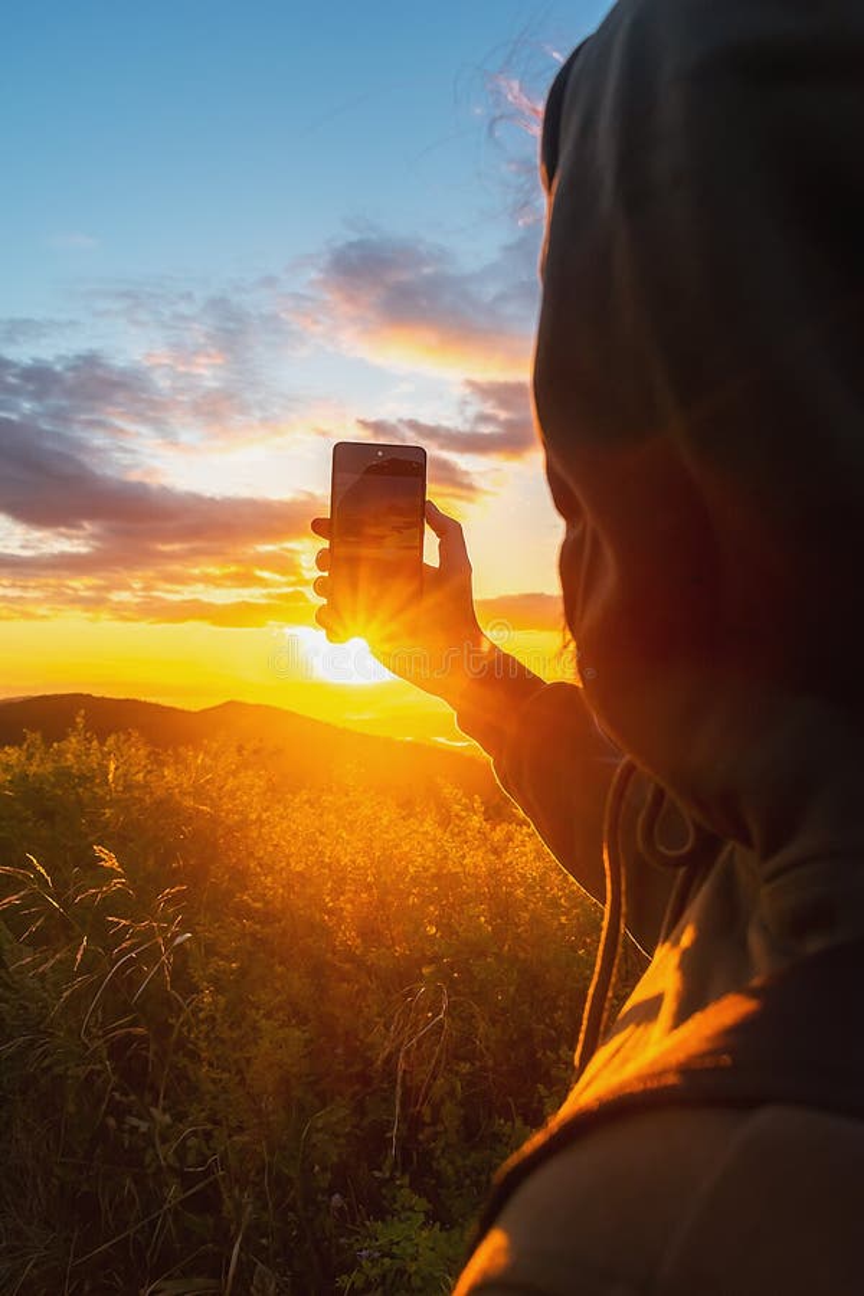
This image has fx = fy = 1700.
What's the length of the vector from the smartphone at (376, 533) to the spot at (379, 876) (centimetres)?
roughly 47.4 centimetres
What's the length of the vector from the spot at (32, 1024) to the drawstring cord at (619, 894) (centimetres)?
roughly 88.7 centimetres
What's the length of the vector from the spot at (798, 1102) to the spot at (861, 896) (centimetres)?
roughly 8.7 centimetres
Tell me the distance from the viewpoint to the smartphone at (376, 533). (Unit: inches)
Close to 53.2 inches.
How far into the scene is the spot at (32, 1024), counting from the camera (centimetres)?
That's 157.5 centimetres.
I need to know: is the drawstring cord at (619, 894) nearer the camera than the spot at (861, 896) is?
nope
